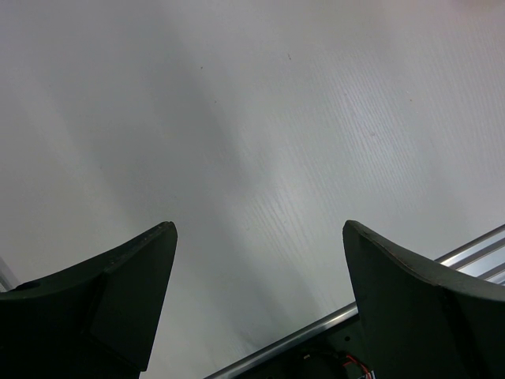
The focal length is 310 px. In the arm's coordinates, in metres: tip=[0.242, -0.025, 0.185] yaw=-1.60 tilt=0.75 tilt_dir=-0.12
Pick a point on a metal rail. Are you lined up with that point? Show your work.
Metal rail: at (316, 324)
Where the gripper would land if it went straight down: (247, 187)
Gap right in the picture ≈ 0.078 m
Gap up in the picture ≈ -0.160 m
Picture right, in the arm's axes = (cos(yaw), sin(yaw)) = (cos(-1.60), sin(-1.60)) = (-0.029, -1.000)
Picture up, in the arm's axes = (-sin(yaw), cos(yaw)) = (1.000, -0.029)
Move = gap right × picture right + gap up × picture up = 0.078 × (-0.029, -1.000) + (-0.160) × (1.000, -0.029) = (-0.162, -0.073) m
Target = tip + move = (0.242, -0.025) + (-0.162, -0.073) = (0.080, -0.098) m
Length of the move = √((-0.162)² + (-0.073)²) = 0.178 m
Lined up (within 0.02 m)? 0.178 ≥ 0.02, so no
